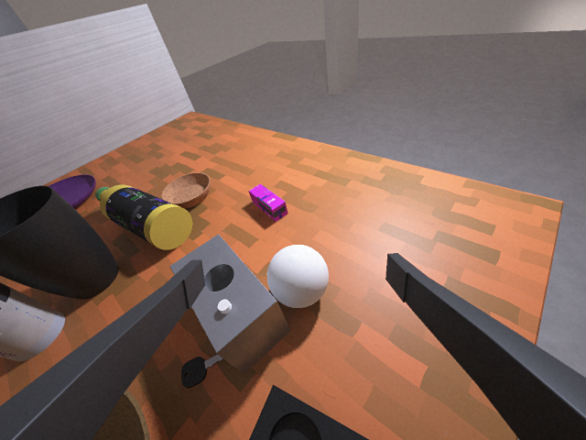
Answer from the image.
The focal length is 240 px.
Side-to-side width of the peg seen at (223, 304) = 1 cm
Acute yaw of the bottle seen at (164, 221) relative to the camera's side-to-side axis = 32°
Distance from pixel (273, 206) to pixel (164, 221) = 15 cm
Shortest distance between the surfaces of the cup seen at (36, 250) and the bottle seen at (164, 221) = 3 cm
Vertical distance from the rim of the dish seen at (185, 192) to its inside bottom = 2 cm
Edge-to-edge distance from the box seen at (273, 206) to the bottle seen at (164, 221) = 10 cm
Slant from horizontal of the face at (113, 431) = 55°
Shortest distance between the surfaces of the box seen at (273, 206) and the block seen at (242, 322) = 9 cm
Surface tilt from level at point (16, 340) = 90°
